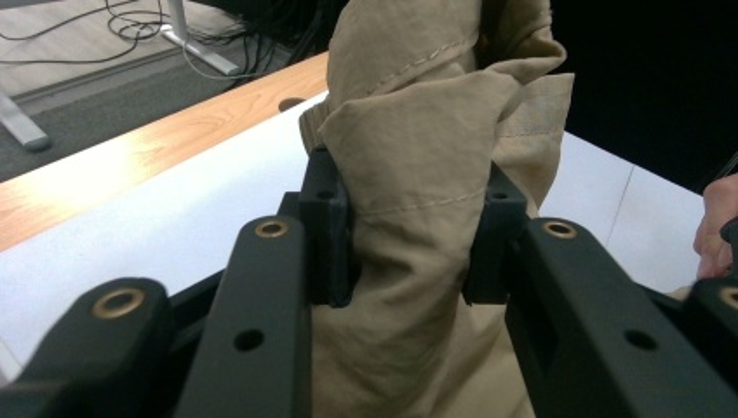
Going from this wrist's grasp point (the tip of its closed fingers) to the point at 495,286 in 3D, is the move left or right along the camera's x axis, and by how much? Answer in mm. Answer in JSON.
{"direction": "right", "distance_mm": 26}

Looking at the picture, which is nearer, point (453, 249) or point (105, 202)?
point (453, 249)

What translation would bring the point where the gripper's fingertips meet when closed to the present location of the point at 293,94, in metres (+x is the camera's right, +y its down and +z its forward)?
(-0.112, -0.157, 0.427)

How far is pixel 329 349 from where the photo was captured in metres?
0.094

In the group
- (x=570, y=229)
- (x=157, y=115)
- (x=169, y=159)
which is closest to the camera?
(x=570, y=229)

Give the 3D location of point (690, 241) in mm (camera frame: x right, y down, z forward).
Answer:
(372, 37, 435)

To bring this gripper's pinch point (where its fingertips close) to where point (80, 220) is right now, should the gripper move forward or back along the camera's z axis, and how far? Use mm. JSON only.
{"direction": "forward", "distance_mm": 206}

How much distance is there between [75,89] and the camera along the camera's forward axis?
4.676ft

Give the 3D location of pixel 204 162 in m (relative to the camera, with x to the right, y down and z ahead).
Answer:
(-0.168, -0.048, 0.385)

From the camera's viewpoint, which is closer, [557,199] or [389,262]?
[389,262]

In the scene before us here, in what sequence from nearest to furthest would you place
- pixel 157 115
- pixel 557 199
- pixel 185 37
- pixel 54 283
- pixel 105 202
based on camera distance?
pixel 54 283
pixel 105 202
pixel 557 199
pixel 157 115
pixel 185 37

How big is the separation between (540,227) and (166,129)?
1.503 ft

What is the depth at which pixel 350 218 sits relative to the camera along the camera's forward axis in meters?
0.090

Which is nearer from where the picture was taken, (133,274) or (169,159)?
(133,274)

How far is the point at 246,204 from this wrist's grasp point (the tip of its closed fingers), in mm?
279

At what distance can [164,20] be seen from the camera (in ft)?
6.170

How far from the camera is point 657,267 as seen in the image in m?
0.400

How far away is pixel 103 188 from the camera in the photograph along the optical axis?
364 millimetres

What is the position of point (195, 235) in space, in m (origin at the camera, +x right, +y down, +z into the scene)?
(-0.149, 0.023, 0.324)

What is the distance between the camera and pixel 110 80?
1498mm

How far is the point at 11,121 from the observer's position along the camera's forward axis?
3.986 feet

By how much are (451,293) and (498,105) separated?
0.147 feet

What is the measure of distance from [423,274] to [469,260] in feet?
0.043

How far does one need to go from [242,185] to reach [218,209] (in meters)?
0.038

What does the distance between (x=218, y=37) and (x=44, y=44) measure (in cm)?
69.9

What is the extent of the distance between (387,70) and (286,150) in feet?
1.134

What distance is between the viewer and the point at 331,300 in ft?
0.296
